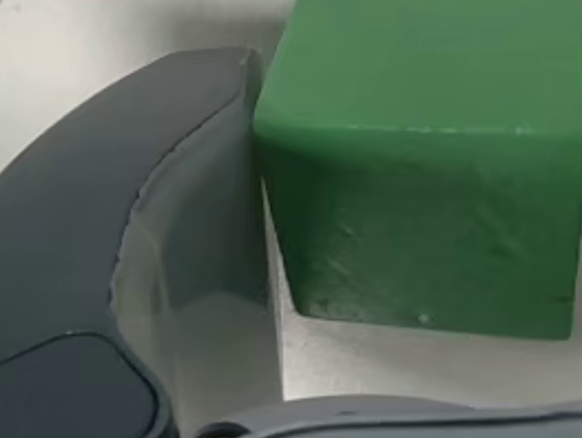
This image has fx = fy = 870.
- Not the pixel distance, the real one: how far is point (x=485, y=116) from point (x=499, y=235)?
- About 0.6 inches
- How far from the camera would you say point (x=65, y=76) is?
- About 6.4 inches
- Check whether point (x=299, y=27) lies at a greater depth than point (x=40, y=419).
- Yes
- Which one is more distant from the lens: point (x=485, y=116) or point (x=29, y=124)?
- Point (x=29, y=124)
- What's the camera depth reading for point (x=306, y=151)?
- About 4.2 inches
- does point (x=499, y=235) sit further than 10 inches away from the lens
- No
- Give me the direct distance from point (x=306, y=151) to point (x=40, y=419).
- About 1.9 inches
